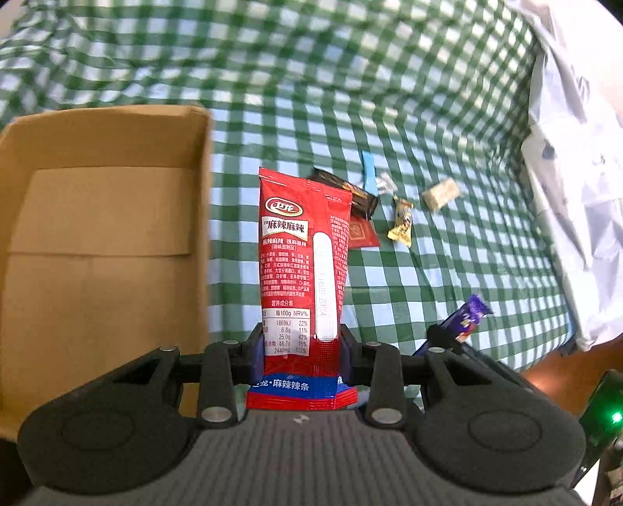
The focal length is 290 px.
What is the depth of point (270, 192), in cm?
15.3
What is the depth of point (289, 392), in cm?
12.5
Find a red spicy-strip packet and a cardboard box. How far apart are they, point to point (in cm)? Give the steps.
Red spicy-strip packet: at (301, 213), depth ≈ 15.3 cm
Cardboard box: at (104, 194), depth ≈ 30.4 cm
Gap across the image ≈ 26.4 cm
Depth gap = 30.4 - 15.3 = 15.1 cm
Total distance = √(gap across the image² + depth gap²) = √(26.4² + 15.1²) = 30.4 cm
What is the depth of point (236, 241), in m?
0.374
